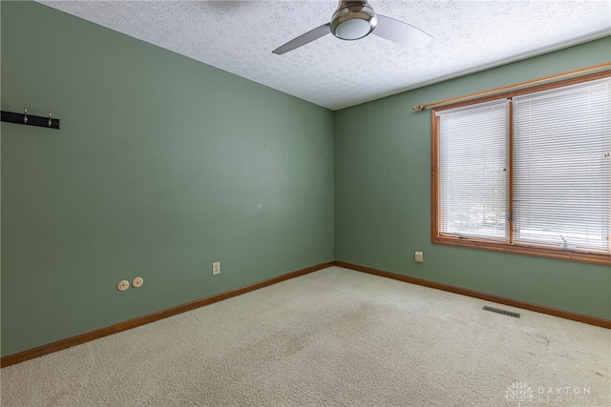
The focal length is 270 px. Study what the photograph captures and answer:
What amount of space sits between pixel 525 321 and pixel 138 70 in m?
3.95

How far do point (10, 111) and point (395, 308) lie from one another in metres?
3.37

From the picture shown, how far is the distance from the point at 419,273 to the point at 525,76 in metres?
2.31

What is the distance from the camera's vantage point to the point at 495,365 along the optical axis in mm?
1756

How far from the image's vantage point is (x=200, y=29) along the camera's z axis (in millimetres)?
2145

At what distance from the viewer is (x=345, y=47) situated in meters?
2.40

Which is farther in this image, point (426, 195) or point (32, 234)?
point (426, 195)

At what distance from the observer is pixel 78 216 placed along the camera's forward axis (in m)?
2.03

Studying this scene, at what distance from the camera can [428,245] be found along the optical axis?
3283 mm

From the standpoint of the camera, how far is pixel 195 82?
265 centimetres

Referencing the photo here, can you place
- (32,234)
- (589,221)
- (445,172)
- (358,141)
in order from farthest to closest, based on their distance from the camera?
(358,141) → (445,172) → (589,221) → (32,234)

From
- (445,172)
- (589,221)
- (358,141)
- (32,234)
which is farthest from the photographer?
(358,141)

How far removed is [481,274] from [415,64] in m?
2.29

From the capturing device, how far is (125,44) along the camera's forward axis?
2229 millimetres

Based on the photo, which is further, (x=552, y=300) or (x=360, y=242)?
(x=360, y=242)

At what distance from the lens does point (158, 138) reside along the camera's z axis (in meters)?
2.42

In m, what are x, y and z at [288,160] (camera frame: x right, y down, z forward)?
(-0.22, -0.57, 3.59)

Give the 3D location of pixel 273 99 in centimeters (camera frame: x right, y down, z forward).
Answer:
(-40, -129, 338)

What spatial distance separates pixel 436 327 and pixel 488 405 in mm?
865

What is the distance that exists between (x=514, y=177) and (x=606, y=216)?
72 cm

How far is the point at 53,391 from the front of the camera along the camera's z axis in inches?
60.6

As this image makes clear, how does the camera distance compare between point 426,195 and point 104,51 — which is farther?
point 426,195

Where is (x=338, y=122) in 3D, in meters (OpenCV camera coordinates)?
(0.50, -1.24, 4.17)
